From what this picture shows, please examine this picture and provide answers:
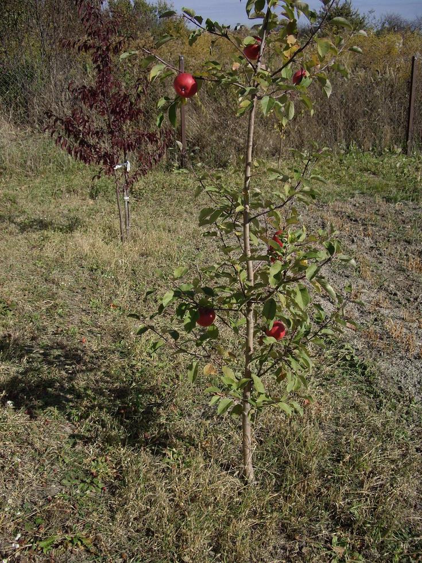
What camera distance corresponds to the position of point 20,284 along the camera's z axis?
166 inches

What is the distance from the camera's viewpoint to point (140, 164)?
5.67m

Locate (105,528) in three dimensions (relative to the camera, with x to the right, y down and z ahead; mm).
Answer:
(-435, 1024, 2145)

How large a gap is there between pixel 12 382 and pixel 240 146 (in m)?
6.31

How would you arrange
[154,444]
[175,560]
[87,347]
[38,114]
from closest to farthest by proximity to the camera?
[175,560]
[154,444]
[87,347]
[38,114]

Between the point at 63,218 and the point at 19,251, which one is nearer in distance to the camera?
the point at 19,251

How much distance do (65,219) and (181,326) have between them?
2.78 m

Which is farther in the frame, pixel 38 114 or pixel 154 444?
pixel 38 114

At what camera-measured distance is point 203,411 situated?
2859 mm

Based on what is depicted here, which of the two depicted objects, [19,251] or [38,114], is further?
[38,114]

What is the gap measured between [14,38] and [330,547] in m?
10.7

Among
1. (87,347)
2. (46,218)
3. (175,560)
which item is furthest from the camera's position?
(46,218)

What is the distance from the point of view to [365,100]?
8.99 m

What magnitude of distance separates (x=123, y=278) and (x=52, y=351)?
120 centimetres

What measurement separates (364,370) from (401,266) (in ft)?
6.22

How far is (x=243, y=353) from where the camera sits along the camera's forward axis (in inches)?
134

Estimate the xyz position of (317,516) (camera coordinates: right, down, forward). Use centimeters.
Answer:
(47, 103, 227)

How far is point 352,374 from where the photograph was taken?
321 cm

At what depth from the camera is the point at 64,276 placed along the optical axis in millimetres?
4410

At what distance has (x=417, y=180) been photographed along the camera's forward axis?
280 inches

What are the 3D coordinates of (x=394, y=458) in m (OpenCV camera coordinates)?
(0.89, 0.86, 2.52)

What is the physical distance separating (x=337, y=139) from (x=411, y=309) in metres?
5.48

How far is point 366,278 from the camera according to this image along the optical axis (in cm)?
455
